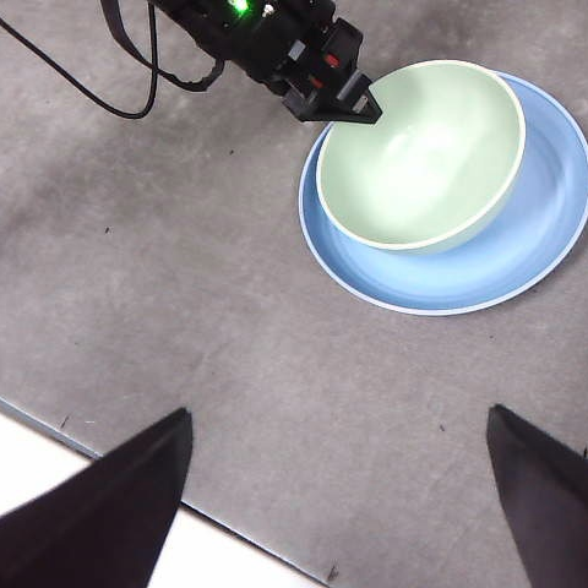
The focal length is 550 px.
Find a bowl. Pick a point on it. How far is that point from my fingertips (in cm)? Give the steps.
Where the fingertips would meet: at (343, 424), depth ≈ 12.3 cm
Bowl: at (420, 154), depth ≈ 41.1 cm
Ahead = object depth - fingertip depth = 41.1 - 12.3 = 28.8 cm
Right of the fingertips ≈ 5.9 cm
Down from the fingertips ≈ -13.2 cm
Straight-line distance = sqrt(ahead^2 + right^2 + down^2) = sqrt(28.8^2 + 5.9^2 + (-13.2)^2) = 32.2 cm
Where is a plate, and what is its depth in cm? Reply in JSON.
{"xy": [550, 234], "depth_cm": 36.8}
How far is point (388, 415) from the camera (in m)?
0.352
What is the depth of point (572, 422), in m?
0.328
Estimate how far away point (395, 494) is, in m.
0.333
